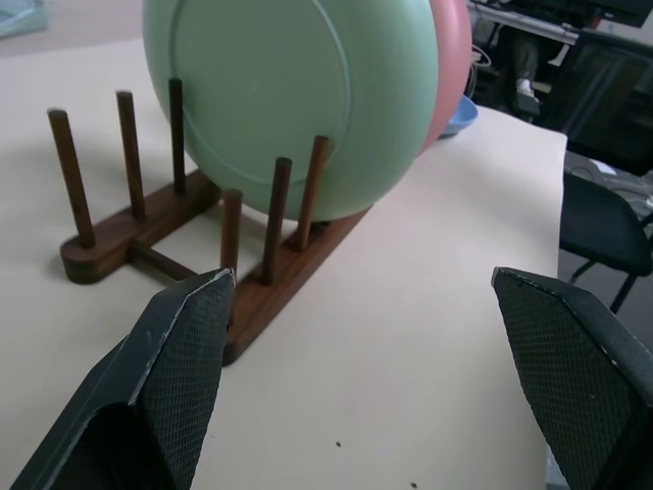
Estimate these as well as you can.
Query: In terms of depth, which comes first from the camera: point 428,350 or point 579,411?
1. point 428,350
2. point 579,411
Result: 2.
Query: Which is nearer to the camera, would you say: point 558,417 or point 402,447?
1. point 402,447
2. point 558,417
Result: 2.
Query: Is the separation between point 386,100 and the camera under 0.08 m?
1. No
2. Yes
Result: 1.
